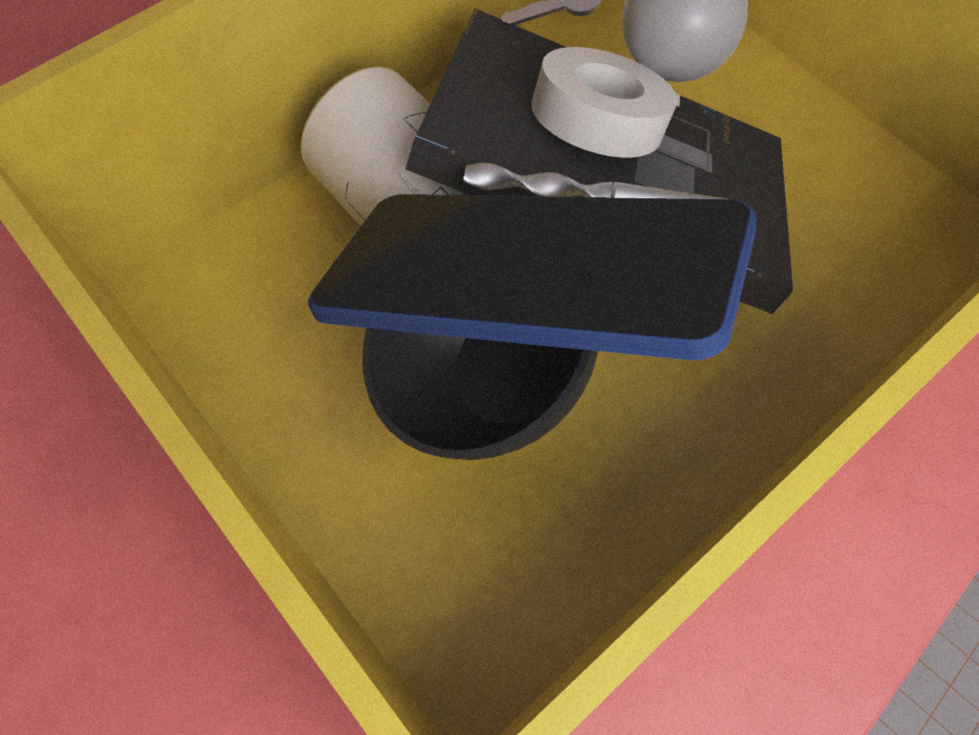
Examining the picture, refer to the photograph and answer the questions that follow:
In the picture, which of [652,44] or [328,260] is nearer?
[652,44]

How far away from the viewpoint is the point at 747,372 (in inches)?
14.64

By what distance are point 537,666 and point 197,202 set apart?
0.902 feet

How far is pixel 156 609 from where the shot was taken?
1.078 feet

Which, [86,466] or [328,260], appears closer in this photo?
[86,466]

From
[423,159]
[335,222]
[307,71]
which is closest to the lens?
[423,159]

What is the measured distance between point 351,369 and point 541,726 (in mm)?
209

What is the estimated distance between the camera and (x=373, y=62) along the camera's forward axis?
402mm

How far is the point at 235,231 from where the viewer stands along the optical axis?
0.403 meters

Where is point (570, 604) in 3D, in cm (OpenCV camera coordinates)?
(3.4, 10.0, 32.8)

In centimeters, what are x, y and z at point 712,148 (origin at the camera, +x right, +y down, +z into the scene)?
(11.1, -10.8, 38.2)

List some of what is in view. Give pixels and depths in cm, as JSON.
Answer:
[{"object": "phone", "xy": [547, 271], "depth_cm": 25.6}]

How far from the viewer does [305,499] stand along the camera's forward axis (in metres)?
0.345

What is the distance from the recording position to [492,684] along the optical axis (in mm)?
314

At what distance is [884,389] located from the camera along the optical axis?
0.242 meters

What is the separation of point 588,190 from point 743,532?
0.152m

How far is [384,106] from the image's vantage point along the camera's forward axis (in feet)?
1.159

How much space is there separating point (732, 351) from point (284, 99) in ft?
0.826
